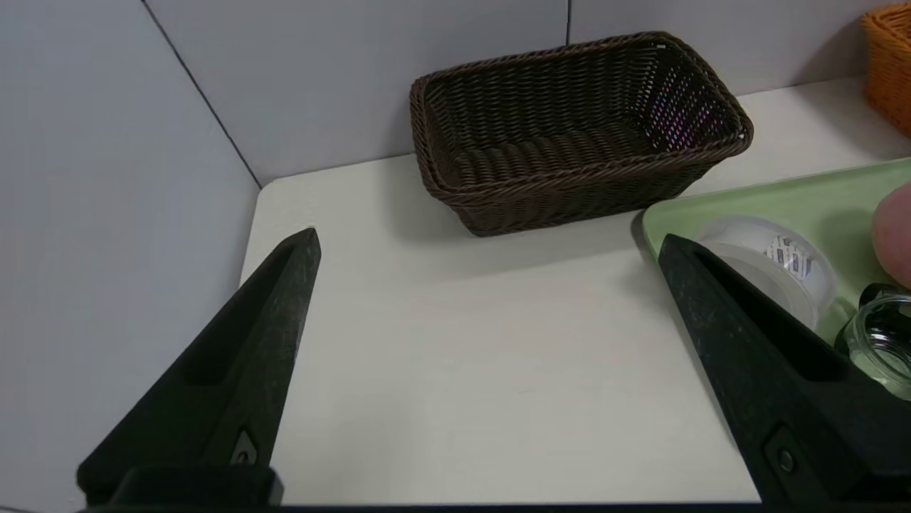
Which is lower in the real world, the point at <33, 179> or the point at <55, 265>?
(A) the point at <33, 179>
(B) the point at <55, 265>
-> (B)
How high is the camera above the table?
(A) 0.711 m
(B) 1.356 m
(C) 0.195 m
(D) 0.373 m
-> (D)
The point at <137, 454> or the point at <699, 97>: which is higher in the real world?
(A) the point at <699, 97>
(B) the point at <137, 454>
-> (B)
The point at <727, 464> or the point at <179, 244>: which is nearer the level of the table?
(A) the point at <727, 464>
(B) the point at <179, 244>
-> (A)
